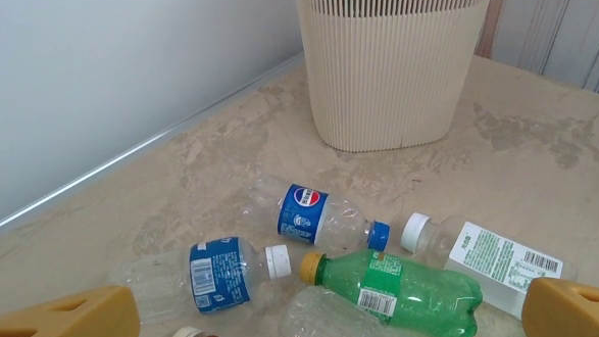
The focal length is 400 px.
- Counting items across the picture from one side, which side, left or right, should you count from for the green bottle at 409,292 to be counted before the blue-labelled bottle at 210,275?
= right
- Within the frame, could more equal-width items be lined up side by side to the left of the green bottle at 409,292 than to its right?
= yes
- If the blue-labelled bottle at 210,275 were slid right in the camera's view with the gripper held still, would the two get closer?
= yes
